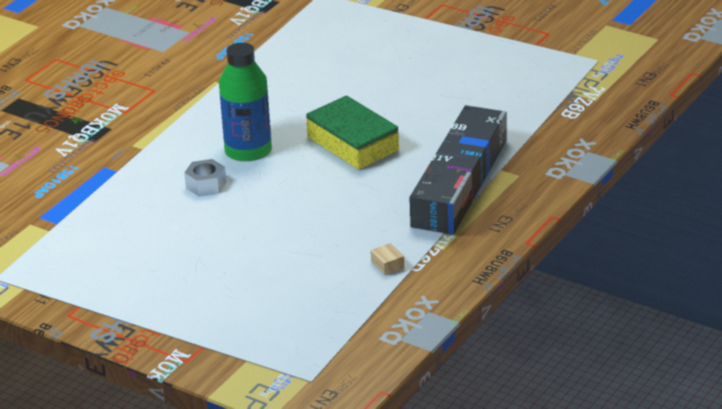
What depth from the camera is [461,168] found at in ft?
7.669

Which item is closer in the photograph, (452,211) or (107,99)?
(452,211)

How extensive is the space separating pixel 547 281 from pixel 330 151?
1.016 metres

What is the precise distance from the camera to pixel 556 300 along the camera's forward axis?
3.351 m

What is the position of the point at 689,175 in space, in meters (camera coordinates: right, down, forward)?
(0.466, -0.042, 3.160)

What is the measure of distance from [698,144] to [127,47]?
89.2 centimetres

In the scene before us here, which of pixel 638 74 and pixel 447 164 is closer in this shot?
pixel 447 164

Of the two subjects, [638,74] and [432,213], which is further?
[638,74]

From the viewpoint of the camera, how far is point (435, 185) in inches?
91.05

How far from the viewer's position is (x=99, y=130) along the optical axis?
98.56 inches

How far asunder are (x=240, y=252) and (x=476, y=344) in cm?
103.0

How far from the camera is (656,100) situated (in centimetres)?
251.0

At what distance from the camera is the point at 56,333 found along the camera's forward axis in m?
2.194

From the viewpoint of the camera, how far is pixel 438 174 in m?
2.330

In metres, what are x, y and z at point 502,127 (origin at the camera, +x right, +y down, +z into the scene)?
(0.154, -0.084, 2.423)

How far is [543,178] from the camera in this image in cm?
238.9

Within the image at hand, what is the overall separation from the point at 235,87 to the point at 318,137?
0.120 m
